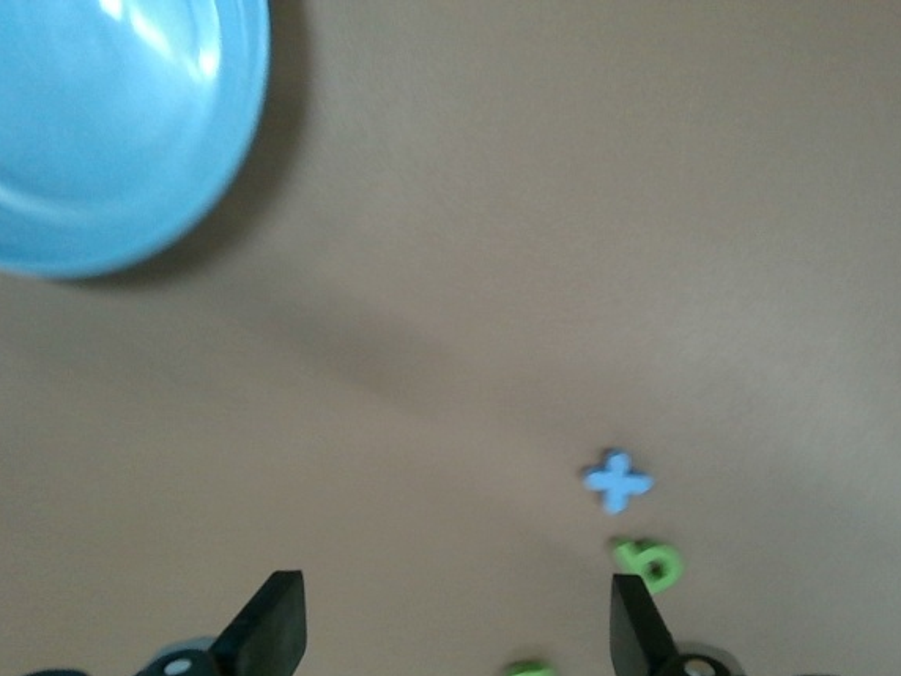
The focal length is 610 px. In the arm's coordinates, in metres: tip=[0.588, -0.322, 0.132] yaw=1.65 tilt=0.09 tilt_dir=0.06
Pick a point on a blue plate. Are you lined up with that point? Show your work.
Blue plate: at (123, 103)
Going straight down, the gripper lands at: (474, 463)
Gap right in the picture ≈ -0.146 m
Gap up in the picture ≈ 0.166 m
Picture right, in the arm's axes = (cos(yaw), sin(yaw)) = (cos(1.65), sin(1.65)) = (-0.079, 0.997)
Picture up, in the arm's axes = (-sin(yaw), cos(yaw)) = (-0.997, -0.079)
Move = gap right × picture right + gap up × picture up = -0.146 × (-0.079, 0.997) + 0.166 × (-0.997, -0.079) = (-0.154, -0.159) m
Goal = tip + move = (0.588, -0.322) + (-0.154, -0.159) = (0.434, -0.481) m
Distance to move = √((-0.154)² + (-0.159)²) = 0.221 m
Lined up (within 0.02 m)? 0.221 ≥ 0.02, so no
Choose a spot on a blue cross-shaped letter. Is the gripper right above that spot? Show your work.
Blue cross-shaped letter: at (610, 479)
Going straight down, the gripper lands at: (474, 463)
Gap right in the picture ≈ 0.065 m
Gap up in the picture ≈ -0.008 m
Picture right, in the arm's axes = (cos(yaw), sin(yaw)) = (cos(1.65), sin(1.65)) = (-0.079, 0.997)
Picture up, in the arm's axes = (-sin(yaw), cos(yaw)) = (-0.997, -0.079)
Move = gap right × picture right + gap up × picture up = 0.065 × (-0.079, 0.997) + (-0.008) × (-0.997, -0.079) = (0.003, 0.065) m
Goal = tip + move = (0.588, -0.322) + (0.003, 0.065) = (0.591, -0.257) m
Distance to move = √(0.003² + 0.065²) = 0.065 m
Lined up (within 0.02 m)? 0.065 ≥ 0.02, so no
